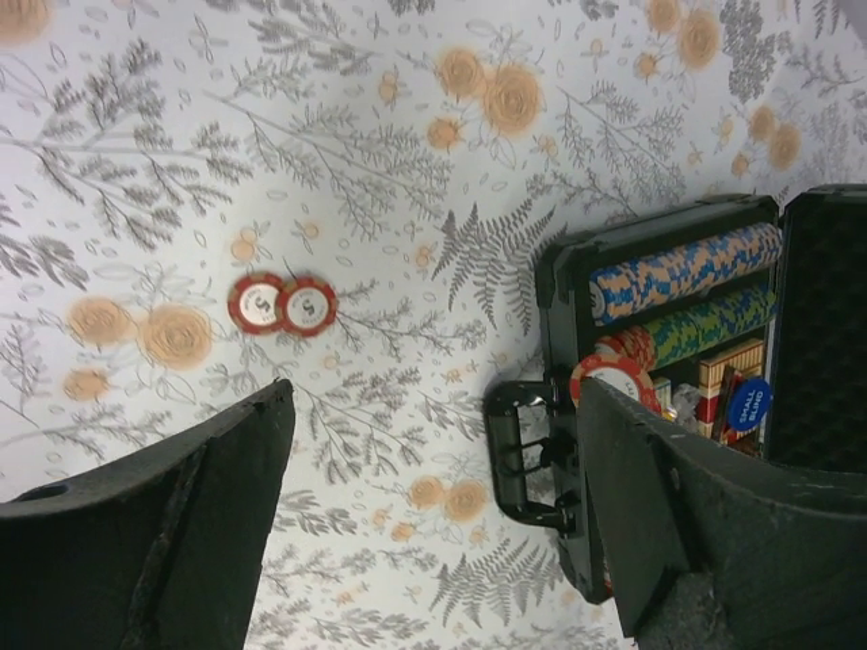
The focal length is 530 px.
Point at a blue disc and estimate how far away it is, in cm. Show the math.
Pixel: (751, 402)
Endpoints: (734, 429), (764, 381)
Span in the image = √((764 - 734)² + (429 - 381)²) = 57 px
True span ≈ 4.8 cm
Depth = focal length · true span / span in the image = 530 · 4.8 / 57 = 44.6 cm
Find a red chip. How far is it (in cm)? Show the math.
Pixel: (308, 298)
Endpoints: (306, 276), (306, 336)
Span in the image = 336 - 276 = 60 px
True span ≈ 3.9 cm
Depth = focal length · true span / span in the image = 530 · 3.9 / 60 = 34.5 cm
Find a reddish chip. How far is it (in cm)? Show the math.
Pixel: (254, 294)
Endpoints: (254, 333), (256, 274)
Span in the image = √((256 - 254)² + (333 - 274)²) = 59 px
True span ≈ 3.7 cm
Depth = focal length · true span / span in the image = 530 · 3.7 / 59 = 33.2 cm
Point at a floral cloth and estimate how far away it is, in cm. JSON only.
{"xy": [396, 149], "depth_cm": 33.8}
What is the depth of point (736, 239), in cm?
40.1
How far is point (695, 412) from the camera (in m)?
0.46
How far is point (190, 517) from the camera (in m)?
0.09
